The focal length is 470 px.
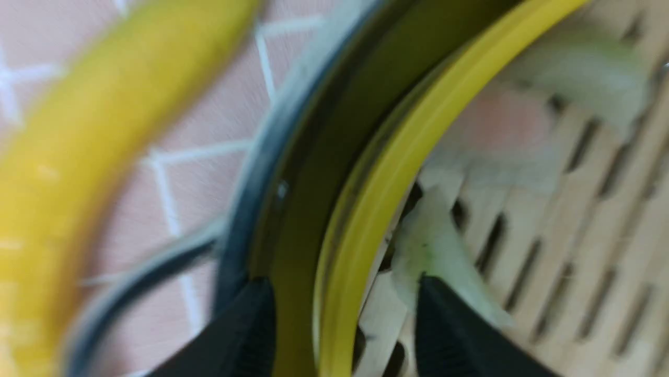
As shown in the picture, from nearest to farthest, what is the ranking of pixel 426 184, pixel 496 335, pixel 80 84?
pixel 496 335 → pixel 80 84 → pixel 426 184

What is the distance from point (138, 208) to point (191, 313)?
0.131 feet

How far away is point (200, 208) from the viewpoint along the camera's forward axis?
16.0cm

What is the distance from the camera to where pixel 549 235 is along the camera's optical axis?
0.167 meters

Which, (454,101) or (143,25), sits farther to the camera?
(143,25)

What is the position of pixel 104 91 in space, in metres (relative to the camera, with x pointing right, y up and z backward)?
(-0.061, 0.027, -0.124)

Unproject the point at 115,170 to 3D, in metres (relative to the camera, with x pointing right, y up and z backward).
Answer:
(-0.064, 0.007, -0.137)

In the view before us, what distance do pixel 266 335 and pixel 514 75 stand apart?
4.32 inches

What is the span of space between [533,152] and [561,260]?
41 mm

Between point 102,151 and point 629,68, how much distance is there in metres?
0.160

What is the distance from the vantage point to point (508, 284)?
0.543ft

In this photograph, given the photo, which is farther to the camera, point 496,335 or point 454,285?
point 454,285

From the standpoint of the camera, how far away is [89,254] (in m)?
0.157

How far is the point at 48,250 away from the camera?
13.2 cm

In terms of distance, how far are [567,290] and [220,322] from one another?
5.13 inches

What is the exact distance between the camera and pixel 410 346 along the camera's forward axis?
0.512 ft

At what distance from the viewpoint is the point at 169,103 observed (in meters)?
0.135

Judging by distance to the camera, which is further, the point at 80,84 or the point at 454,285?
the point at 454,285

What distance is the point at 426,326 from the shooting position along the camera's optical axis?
107 mm

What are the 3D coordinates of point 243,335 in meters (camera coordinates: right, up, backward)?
(-0.017, -0.026, -0.087)

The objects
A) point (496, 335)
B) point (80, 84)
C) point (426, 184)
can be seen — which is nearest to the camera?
point (496, 335)

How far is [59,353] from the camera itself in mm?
147

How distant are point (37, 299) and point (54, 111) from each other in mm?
54
